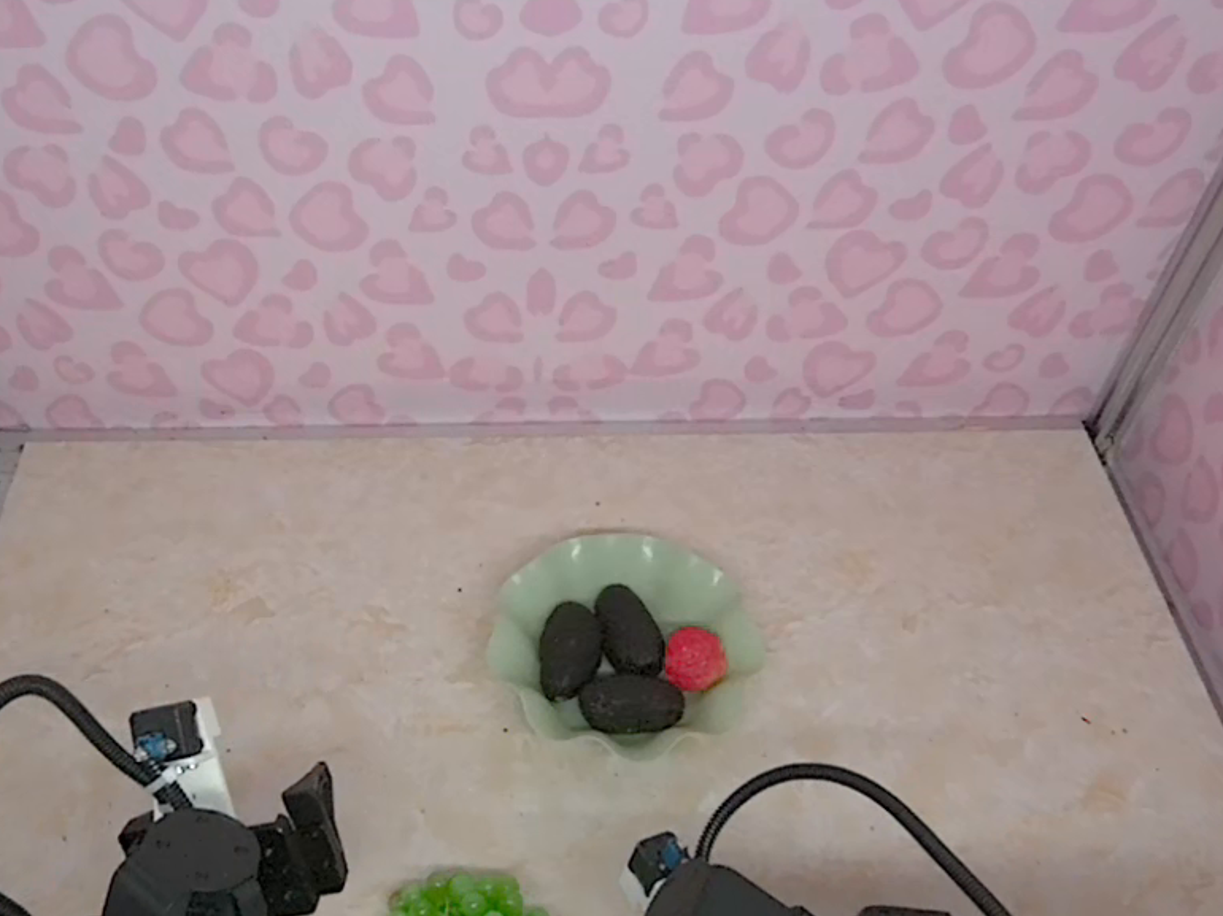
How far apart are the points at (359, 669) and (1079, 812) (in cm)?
60.7
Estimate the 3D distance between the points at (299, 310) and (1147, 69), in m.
0.760
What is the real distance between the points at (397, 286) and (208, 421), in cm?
27.4
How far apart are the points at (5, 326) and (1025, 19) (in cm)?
94.7
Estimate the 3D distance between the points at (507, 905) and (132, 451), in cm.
63.5
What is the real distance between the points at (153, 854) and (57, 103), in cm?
68.7
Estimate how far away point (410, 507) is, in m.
1.182
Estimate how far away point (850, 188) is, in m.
1.062
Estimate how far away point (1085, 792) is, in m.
0.968
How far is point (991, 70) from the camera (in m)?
0.975
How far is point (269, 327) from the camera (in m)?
1.166
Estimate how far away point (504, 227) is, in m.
1.087
